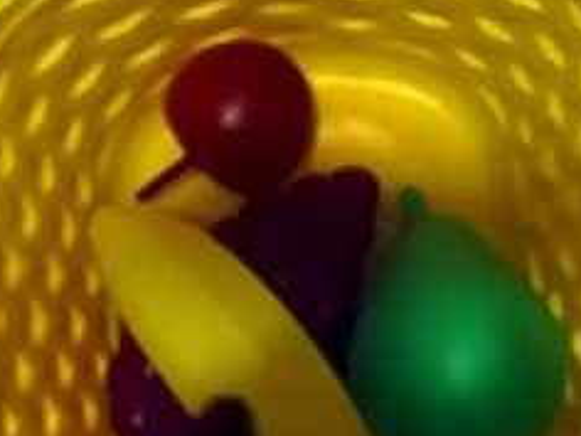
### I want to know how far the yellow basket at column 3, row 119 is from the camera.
Approx. 247 millimetres.

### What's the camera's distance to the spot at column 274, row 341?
Approx. 225 millimetres.

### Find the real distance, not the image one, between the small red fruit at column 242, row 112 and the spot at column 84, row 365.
Approx. 87 millimetres.

